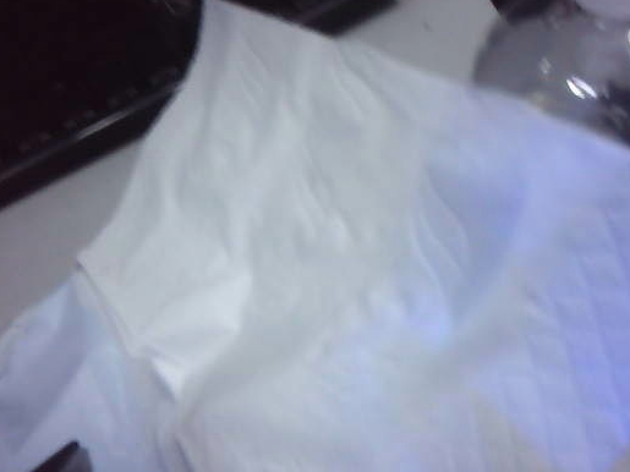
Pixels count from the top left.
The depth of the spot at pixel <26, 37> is 30 cm.
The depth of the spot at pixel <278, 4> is 30 cm.
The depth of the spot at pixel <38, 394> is 17 cm.
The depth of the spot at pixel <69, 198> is 29 cm.
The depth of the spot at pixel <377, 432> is 9 cm.
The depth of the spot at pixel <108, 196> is 29 cm.
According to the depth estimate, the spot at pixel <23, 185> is 29 cm from the camera.
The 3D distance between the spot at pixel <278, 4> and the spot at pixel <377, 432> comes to 27 cm.
